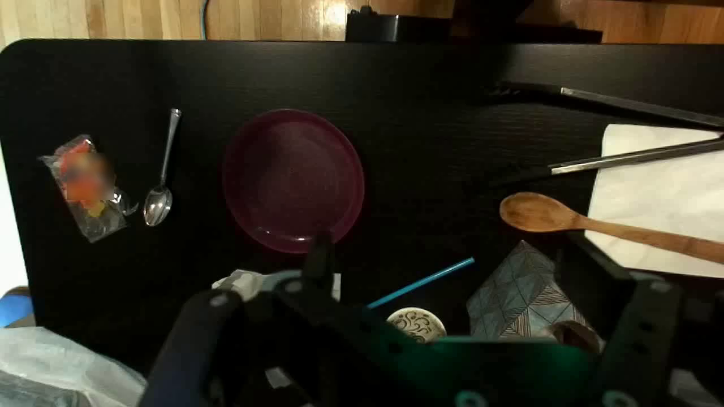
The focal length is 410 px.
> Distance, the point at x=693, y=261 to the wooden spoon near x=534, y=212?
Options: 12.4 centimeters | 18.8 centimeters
18.8 centimeters
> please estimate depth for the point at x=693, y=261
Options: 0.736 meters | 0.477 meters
0.477 meters
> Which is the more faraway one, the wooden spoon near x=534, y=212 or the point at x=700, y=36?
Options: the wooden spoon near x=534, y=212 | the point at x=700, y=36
the point at x=700, y=36
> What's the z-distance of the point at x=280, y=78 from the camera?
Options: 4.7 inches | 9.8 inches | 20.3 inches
20.3 inches
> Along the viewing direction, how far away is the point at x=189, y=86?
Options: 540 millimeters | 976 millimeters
540 millimeters
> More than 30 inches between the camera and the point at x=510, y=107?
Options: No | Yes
No
